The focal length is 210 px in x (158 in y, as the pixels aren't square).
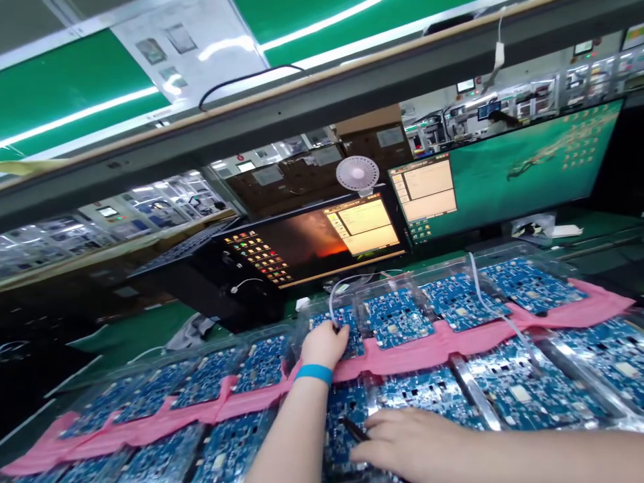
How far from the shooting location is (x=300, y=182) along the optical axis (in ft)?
2.94

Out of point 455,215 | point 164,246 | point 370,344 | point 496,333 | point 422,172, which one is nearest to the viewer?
point 496,333

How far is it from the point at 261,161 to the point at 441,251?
326.8cm

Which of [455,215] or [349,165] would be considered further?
[455,215]

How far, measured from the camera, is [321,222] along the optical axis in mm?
547

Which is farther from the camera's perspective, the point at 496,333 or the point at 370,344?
the point at 370,344

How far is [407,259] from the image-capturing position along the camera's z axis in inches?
28.05

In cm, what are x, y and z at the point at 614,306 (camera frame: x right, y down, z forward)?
(44.5, 13.3, 24.0)

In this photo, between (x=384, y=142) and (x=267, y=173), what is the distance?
49.0cm

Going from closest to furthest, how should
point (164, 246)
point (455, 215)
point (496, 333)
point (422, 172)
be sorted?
point (496, 333)
point (422, 172)
point (455, 215)
point (164, 246)

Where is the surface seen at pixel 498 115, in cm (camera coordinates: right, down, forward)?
(231.6, -222.2, 237.8)

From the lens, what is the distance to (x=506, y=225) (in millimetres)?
597

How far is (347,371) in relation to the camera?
352 mm

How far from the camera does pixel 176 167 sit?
83.2cm

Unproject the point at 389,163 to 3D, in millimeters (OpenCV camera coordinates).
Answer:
(282, -433, 842)

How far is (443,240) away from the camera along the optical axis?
2.284ft

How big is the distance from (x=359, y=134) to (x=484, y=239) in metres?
0.68

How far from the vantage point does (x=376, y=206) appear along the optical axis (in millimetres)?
515

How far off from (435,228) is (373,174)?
0.28 meters

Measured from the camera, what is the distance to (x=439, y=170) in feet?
1.47

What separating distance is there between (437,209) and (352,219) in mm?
232

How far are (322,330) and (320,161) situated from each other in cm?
77.7
